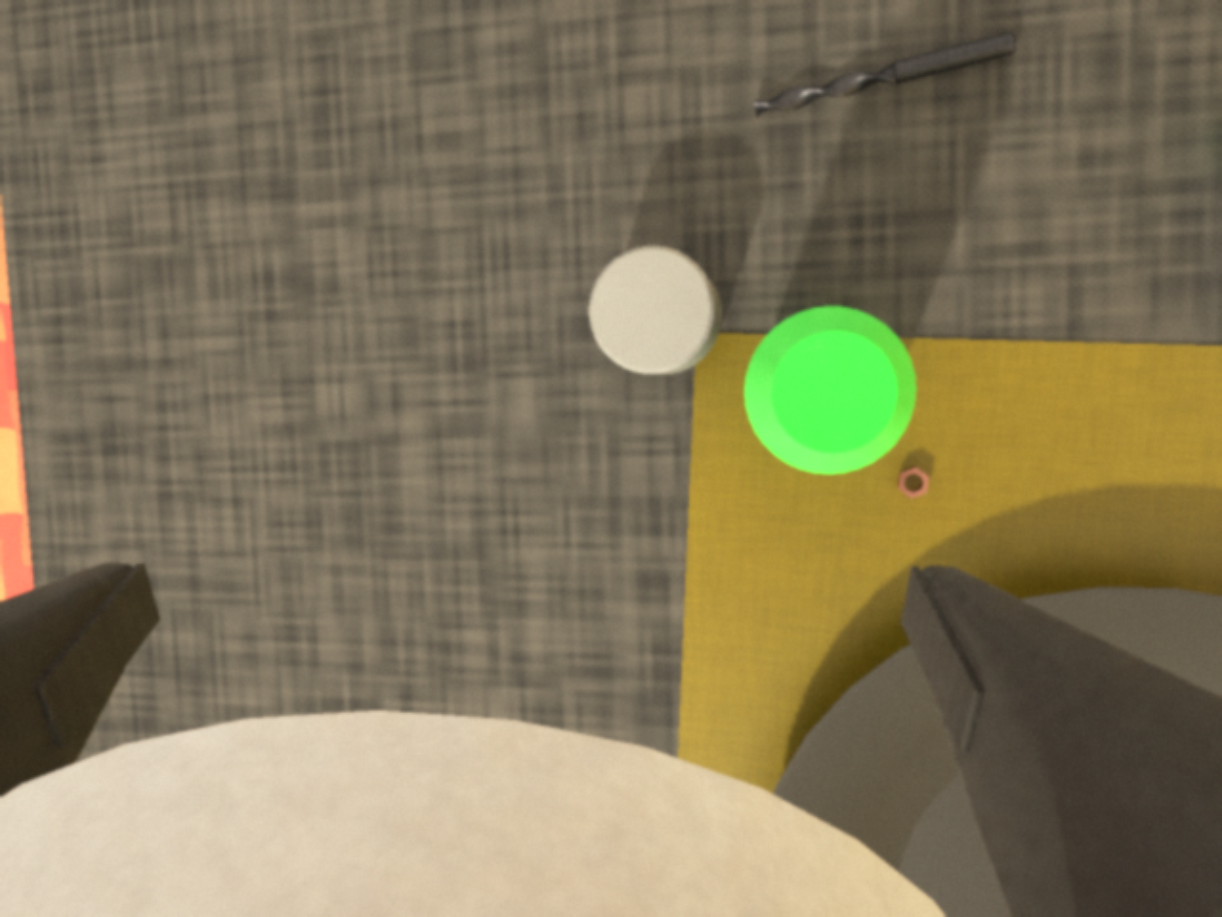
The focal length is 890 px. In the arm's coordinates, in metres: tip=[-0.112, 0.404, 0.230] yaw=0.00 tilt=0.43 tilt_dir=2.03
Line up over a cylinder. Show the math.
Cylinder: pixel (655, 310)
Where the gripper would land: (695, 458)
Offset right in the picture ≈ -0.011 m
Offset up in the picture ≈ 0.052 m
Picture right, in the arm's axes = (cos(yaw), sin(yaw)) = (cos(0.00), sin(0.00)) = (1.000, 0.000)
Picture up, in the arm's axes = (-sin(yaw), cos(yaw)) = (0.000, 1.000)
Move = offset right × picture right + offset up × picture up = -0.011 × (1.000, 0.000) + 0.052 × (0.000, 1.000) = (-0.011, 0.052) m
Target = tip + move = (-0.112, 0.404) + (-0.011, 0.052) = (-0.123, 0.456) m
Length of the move = √((-0.011)² + 0.052²) = 0.053 m
Already lined up (within 0.02 m)? 0.053 ≥ 0.02, so no
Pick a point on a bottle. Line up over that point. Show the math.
Bottle: pixel (829, 390)
Where the gripper would land: (695, 458)
Offset right in the picture ≈ 0.044 m
Offset up in the picture ≈ 0.026 m
Picture right, in the arm's axes = (cos(yaw), sin(yaw)) = (cos(0.00), sin(0.00)) = (1.000, 0.000)
Picture up, in the arm's axes = (-sin(yaw), cos(yaw)) = (0.000, 1.000)
Move = offset right × picture right + offset up × picture up = 0.044 × (1.000, 0.000) + 0.026 × (0.000, 1.000) = (0.044, 0.026) m
Target = tip + move = (-0.112, 0.404) + (0.044, 0.026) = (-0.068, 0.430) m
Length of the move = √(0.044² + 0.026²) = 0.051 m
Already lined up (within 0.02 m)? 0.051 ≥ 0.02, so no
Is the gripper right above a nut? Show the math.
Nut: pixel (923, 482)
Where the gripper would land: (695, 458)
Offset right in the picture ≈ 0.080 m
Offset up in the picture ≈ -0.007 m
Picture right, in the arm's axes = (cos(yaw), sin(yaw)) = (cos(0.00), sin(0.00)) = (1.000, 0.000)
Picture up, in the arm's axes = (-sin(yaw), cos(yaw)) = (0.000, 1.000)
Move = offset right × picture right + offset up × picture up = 0.080 × (1.000, 0.000) + (-0.007) × (0.000, 1.000) = (0.080, -0.007) m
Target = tip + move = (-0.112, 0.404) + (0.080, -0.007) = (-0.032, 0.397) m
Length of the move = √(0.080² + (-0.007)²) = 0.080 m
Lined up (within 0.02 m)? 0.080 ≥ 0.02, so no
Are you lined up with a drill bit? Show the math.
Drill bit: pixel (898, 71)
Where the gripper would land: (695, 458)
Offset right in the picture ≈ 0.067 m
Offset up in the picture ≈ 0.133 m
Picture right, in the arm's axes = (cos(yaw), sin(yaw)) = (cos(0.00), sin(0.00)) = (1.000, 0.000)
Picture up, in the arm's axes = (-sin(yaw), cos(yaw)) = (0.000, 1.000)
Move = offset right × picture right + offset up × picture up = 0.067 × (1.000, 0.000) + 0.133 × (0.000, 1.000) = (0.067, 0.133) m
Target = tip + move = (-0.112, 0.404) + (0.067, 0.133) = (-0.045, 0.537) m
Length of the move = √(0.067² + 0.133²) = 0.149 m
Lined up (within 0.02 m)? 0.149 ≥ 0.02, so no
